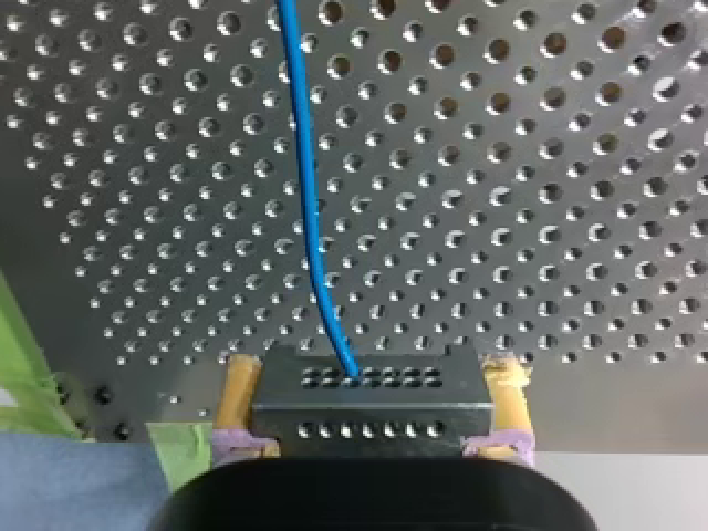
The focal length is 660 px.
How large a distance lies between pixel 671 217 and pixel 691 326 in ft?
0.190

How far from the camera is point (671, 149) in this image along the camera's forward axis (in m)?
0.256

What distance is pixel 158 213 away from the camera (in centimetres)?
31.8

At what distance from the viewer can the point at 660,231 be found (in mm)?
276

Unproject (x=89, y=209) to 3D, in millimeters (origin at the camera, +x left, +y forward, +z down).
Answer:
(125, 319, -27)

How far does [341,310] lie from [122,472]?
213mm

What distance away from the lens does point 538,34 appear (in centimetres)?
24.3

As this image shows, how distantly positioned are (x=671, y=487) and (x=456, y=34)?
0.880 ft

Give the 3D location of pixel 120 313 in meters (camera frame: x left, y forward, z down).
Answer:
(0.123, 0.355, 0.025)

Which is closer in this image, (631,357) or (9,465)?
(631,357)

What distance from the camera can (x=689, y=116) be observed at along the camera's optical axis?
0.823ft

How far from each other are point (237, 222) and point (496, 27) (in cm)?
14.1

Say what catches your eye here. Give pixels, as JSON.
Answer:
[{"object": "connector", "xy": [370, 403]}]

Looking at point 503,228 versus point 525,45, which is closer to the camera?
point 525,45

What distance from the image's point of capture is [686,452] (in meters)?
0.339

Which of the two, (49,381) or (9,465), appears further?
(9,465)

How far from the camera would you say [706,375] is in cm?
31.1

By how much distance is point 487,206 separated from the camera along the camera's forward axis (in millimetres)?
284
